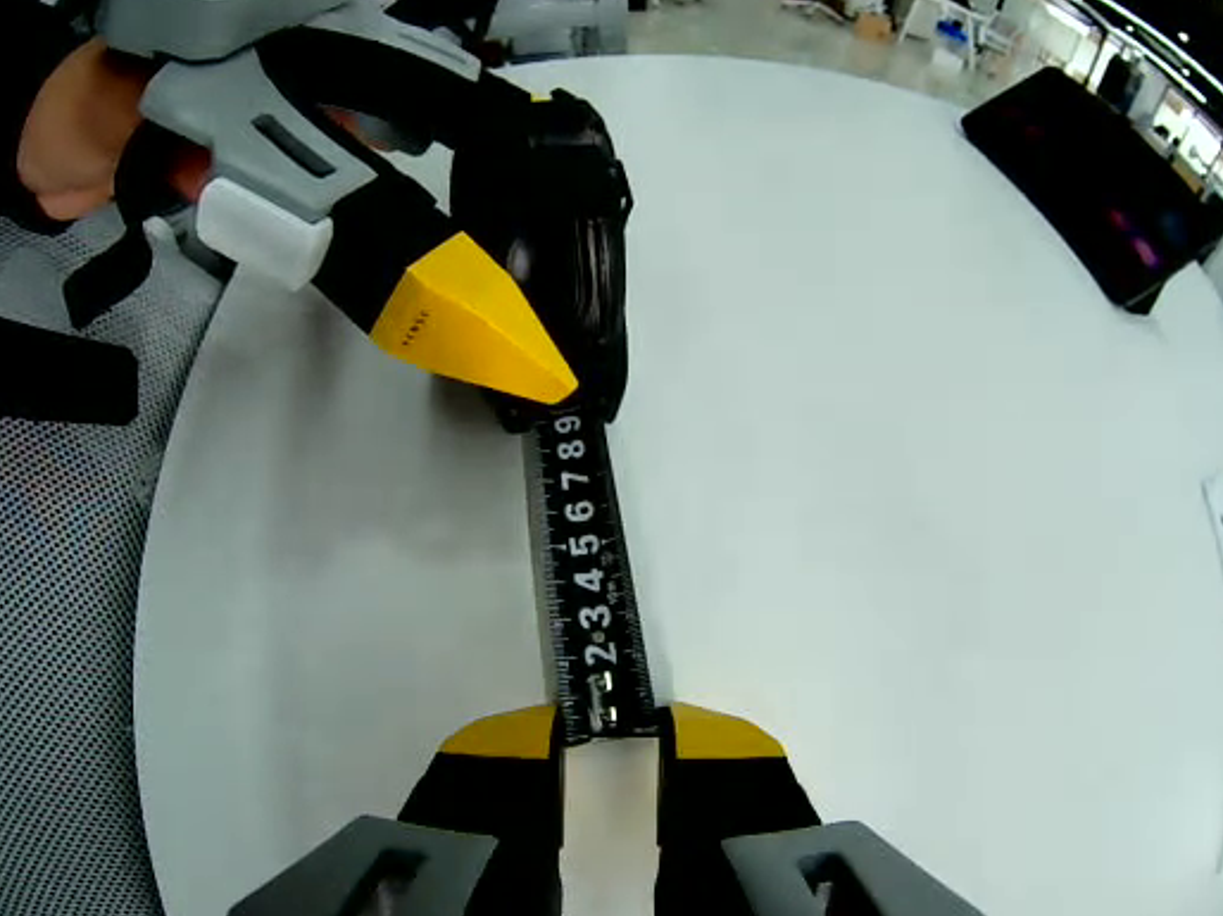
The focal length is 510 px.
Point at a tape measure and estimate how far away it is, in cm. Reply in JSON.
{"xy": [603, 693], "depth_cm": 10.8}
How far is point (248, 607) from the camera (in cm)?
14.0
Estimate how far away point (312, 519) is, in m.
0.155
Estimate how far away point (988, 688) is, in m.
0.122
